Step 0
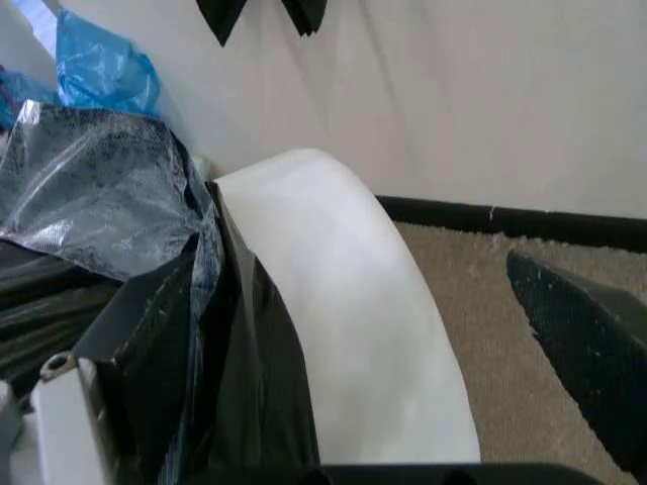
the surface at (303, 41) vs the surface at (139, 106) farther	the surface at (139, 106)
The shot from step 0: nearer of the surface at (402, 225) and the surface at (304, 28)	the surface at (304, 28)
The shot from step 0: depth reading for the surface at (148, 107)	0.69m
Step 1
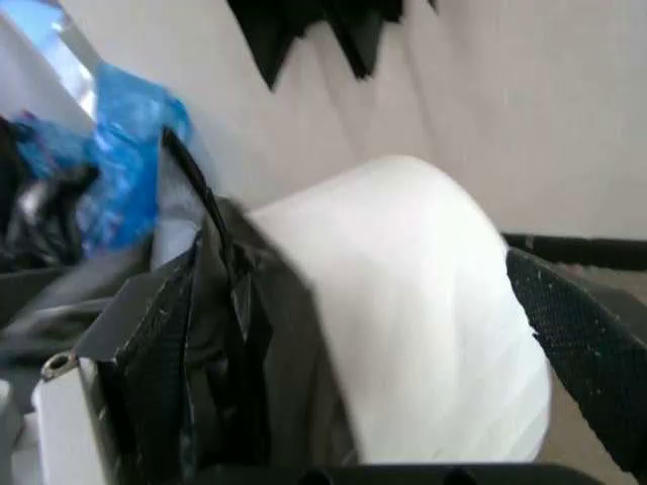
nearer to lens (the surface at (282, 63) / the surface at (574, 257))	the surface at (282, 63)
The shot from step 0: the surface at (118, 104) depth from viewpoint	0.65m
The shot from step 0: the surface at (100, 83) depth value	0.64m
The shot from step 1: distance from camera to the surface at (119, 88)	0.67m
